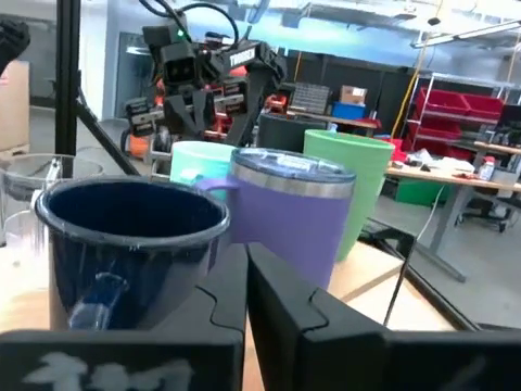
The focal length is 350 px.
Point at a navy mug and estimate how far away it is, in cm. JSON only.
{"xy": [139, 228], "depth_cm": 22.5}
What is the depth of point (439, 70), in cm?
472.2
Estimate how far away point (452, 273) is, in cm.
270.6
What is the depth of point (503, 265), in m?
3.021
